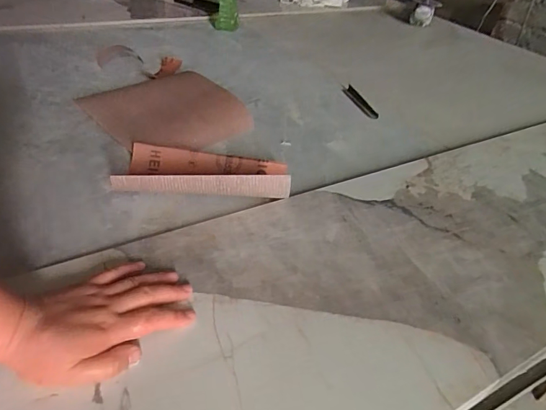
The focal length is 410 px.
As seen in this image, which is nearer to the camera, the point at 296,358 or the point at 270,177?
the point at 296,358

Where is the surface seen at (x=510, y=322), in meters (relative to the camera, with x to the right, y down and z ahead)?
(0.253, 0.126, 0.470)

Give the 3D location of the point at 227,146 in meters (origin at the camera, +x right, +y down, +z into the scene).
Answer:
(-0.078, -0.100, 0.701)

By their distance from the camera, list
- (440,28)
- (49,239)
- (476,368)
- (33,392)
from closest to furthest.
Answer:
(33,392)
(476,368)
(49,239)
(440,28)

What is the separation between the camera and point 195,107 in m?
0.699

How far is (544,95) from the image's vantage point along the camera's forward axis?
101.7cm

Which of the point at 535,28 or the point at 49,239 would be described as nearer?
the point at 49,239

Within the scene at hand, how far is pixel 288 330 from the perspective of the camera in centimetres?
42.1

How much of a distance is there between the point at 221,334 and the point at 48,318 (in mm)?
157

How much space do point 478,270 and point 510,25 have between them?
1344 millimetres

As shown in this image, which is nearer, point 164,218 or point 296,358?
point 296,358

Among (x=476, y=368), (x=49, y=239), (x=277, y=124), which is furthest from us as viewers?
(x=277, y=124)

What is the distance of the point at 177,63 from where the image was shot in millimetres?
908

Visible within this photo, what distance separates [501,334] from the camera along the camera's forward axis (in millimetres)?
455

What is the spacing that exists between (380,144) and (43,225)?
0.545 m

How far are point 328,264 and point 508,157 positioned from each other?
0.461 metres

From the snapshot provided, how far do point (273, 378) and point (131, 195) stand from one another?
1.044ft

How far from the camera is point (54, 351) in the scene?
333 millimetres

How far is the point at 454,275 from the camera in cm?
51.4

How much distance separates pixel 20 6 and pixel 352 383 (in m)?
1.271

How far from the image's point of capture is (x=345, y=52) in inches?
43.53

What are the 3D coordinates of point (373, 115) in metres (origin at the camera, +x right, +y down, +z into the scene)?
(0.198, -0.180, 0.836)

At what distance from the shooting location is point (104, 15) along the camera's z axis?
1117 millimetres
